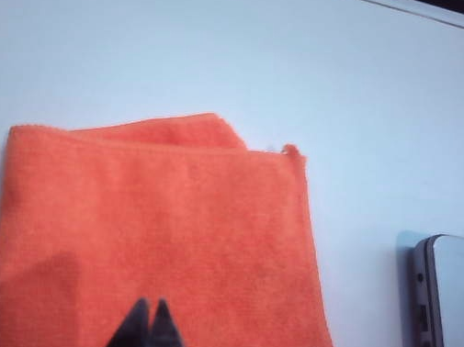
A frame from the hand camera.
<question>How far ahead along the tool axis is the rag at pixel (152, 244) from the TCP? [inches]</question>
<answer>~3.5in</answer>
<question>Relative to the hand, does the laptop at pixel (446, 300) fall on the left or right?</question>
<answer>Right</answer>
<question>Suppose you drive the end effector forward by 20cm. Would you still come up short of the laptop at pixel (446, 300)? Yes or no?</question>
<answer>No</answer>
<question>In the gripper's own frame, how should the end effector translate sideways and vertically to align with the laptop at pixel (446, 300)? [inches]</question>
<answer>Right 5.4in; down 3.6in</answer>
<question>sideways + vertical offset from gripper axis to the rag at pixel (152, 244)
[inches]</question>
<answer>Left 0.4in; down 2.3in</answer>
